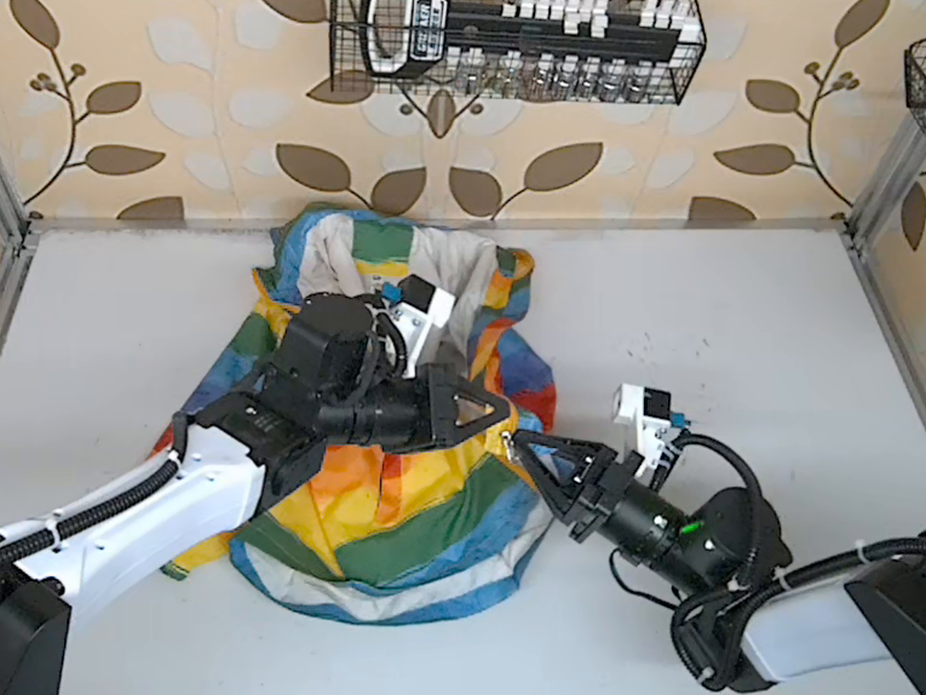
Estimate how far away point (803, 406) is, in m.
1.040
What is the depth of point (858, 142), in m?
1.156
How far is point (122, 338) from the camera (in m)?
1.108
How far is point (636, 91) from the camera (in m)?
0.900
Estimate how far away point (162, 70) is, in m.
1.070
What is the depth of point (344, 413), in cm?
69.1
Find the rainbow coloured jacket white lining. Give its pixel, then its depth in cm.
(452, 530), 92.4 cm
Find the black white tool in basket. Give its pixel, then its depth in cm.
(409, 19), 84.4 cm
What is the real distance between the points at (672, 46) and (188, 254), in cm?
66.5
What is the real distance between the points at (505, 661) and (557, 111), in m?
0.651
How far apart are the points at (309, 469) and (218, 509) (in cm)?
8.9
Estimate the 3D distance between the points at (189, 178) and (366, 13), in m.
0.450
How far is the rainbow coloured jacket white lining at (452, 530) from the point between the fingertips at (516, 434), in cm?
18.3
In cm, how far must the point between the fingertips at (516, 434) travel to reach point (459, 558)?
18.5
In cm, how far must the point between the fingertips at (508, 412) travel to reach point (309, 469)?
21.3
